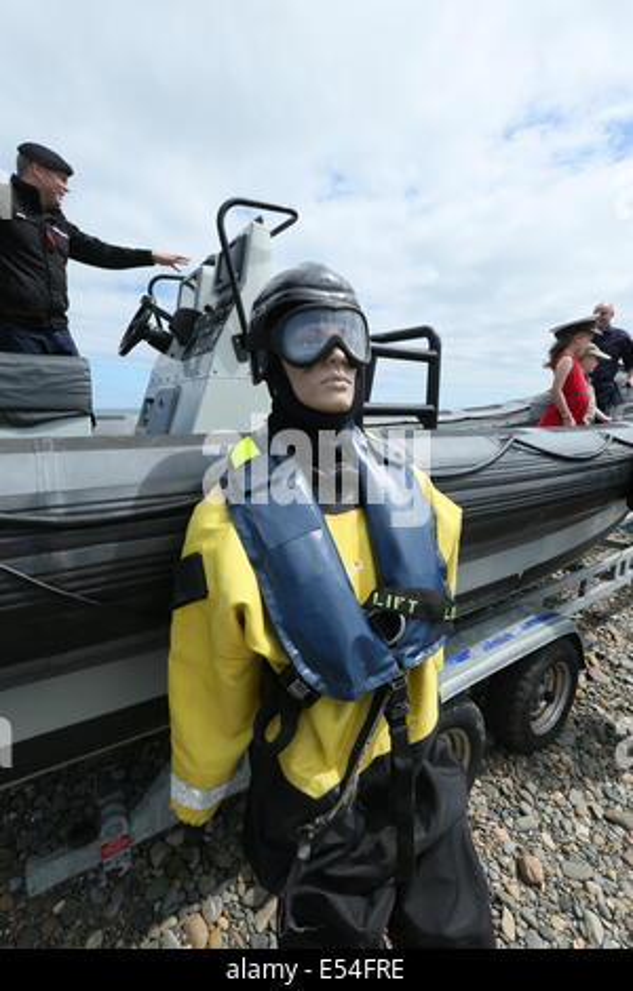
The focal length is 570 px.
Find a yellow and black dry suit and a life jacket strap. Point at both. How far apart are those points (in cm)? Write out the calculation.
Yellow and black dry suit: at (317, 741), depth: about 104.9 cm
Life jacket strap: at (401, 781), depth: about 109.0 cm
Gap across the image: about 18.7 cm
Depth gap = 109.0 - 104.9 = 4.1 cm
Distance = sqrt(gap across the image^2 + depth gap^2) = sqrt(18.7^2 + 4.1^2) = 19.1 cm
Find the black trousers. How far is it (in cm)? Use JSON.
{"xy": [370, 867], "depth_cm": 107.7}
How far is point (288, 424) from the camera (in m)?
1.185
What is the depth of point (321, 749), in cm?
104.8
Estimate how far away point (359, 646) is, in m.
1.007
